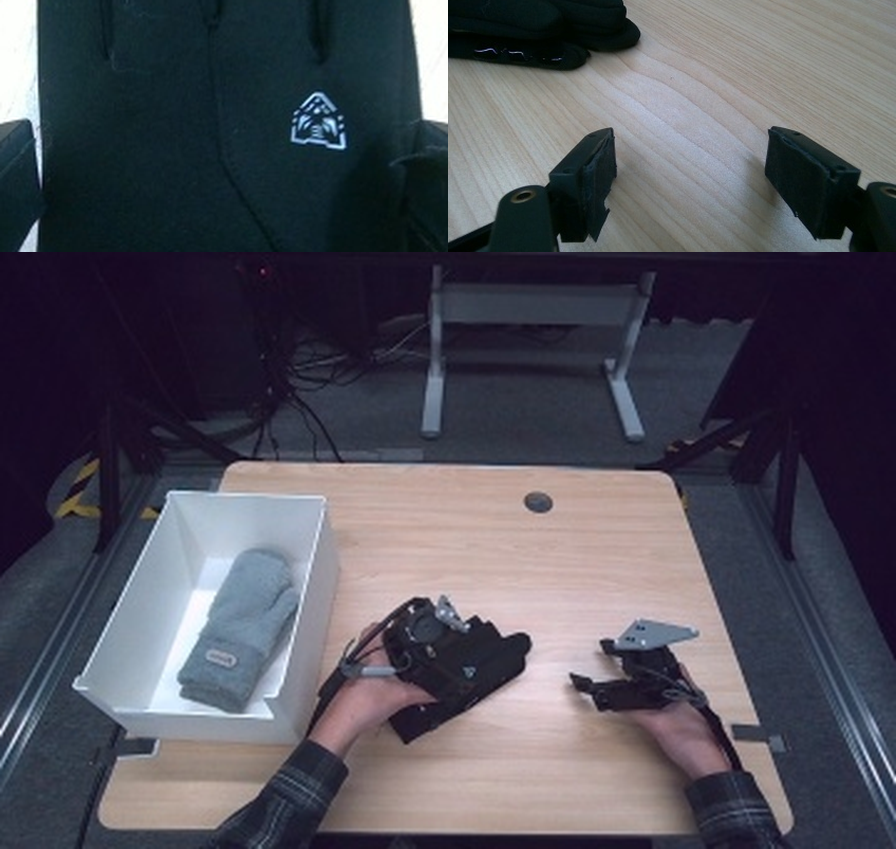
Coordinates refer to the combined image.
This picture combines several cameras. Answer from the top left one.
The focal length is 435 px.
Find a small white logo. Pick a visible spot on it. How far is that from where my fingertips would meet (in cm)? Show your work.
Where the fingertips would meet: at (231, 175), depth ≈ 11.2 cm
Small white logo: at (320, 123), depth ≈ 11.2 cm
Forward = object depth − fingertip depth = 11.2 − 11.2 = 0.0 cm
Right of the fingertips ≈ 2.3 cm
Down from the fingertips ≈ -1.3 cm
Distance = √(forward² + right² + down²) = √(0.0² + 2.3² + (-1.3)²) = 2.6 cm
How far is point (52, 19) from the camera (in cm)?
12.1
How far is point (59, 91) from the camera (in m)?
0.116
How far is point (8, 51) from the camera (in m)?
0.132
